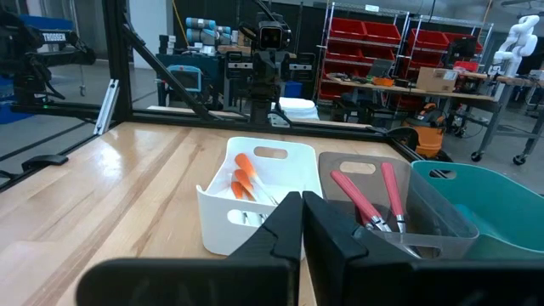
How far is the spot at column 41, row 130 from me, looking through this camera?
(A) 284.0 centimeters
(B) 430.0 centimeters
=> (A)
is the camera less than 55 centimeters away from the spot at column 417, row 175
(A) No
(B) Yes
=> (B)
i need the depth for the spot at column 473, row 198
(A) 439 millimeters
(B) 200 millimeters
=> (A)
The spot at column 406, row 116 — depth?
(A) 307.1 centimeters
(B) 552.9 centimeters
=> (A)
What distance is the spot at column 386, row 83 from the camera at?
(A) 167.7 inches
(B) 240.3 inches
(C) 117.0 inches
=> (C)
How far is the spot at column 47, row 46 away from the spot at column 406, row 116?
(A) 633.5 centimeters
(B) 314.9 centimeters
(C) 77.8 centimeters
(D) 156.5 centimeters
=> (B)
